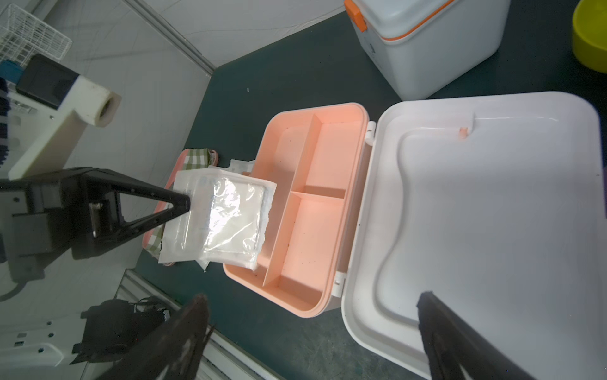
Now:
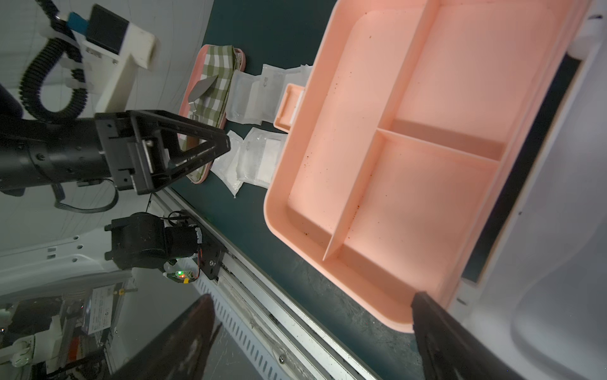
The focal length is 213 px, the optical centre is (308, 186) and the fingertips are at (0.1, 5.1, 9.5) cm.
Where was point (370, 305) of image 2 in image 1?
[293, 307]
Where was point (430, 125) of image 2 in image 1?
[320, 186]
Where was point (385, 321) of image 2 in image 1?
[298, 312]
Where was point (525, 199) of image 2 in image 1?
[360, 216]
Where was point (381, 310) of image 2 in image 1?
[299, 308]
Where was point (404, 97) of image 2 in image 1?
[308, 172]
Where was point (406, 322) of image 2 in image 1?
[311, 309]
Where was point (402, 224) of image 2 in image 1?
[314, 250]
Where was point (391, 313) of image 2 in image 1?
[304, 308]
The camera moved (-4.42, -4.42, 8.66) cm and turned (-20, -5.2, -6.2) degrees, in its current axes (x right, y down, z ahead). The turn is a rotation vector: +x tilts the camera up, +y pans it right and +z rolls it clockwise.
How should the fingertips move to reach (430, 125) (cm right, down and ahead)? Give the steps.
Same point in image 1: (320, 186)
Lens distortion: small
Without the rotation = (320, 186) rotated by (20, 5.2, 6.2) degrees = (345, 111)
Disparity in x = 345 - 430 = -85 px
Pixels from centre = 345 - 308 = 37 px
Depth = (focal length · move right - pixels from centre · move ahead) / disparity = (213 · (-4.42) - 37 · 8.66) / (-85) = (-941.46 - 320.42) / (-85) = -1261.88 / (-85) = 14.8 cm
Right of the camera ≈ 8.4 cm
Down from the camera ≈ -4.0 cm
From the fingertips = (right, down, depth) - fingertips = (8.4, -4.0, 14.8) - (0.1, 5.1, 9.5) = (8.3, -9.1, 5.3) cm
Between the fingers? no
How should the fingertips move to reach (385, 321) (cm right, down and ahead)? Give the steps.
Same point in image 1: (298, 312)
Lens distortion: small
Without the rotation = (298, 312) rotated by (20, 5.2, 6.2) degrees = (309, 225)
Disparity in y = 225 - 321 = -96 px
Pixels from centre = 225 - 186 = 39 px
Depth = (focal length · move down - pixels from centre · move ahead) / disparity = (213 · (-4.42) - 39 · 8.66) / (-96) = (-941.46 - 337.74) / (-96) = -1279.2 / (-96) = 13.3 cm
Right of the camera ≈ 4.8 cm
Down from the camera ≈ 7.9 cm
From the fingertips = (right, down, depth) - fingertips = (4.8, 7.9, 13.3) - (0.1, 5.1, 9.5) = (4.7, 2.8, 3.8) cm
Between the fingers? no
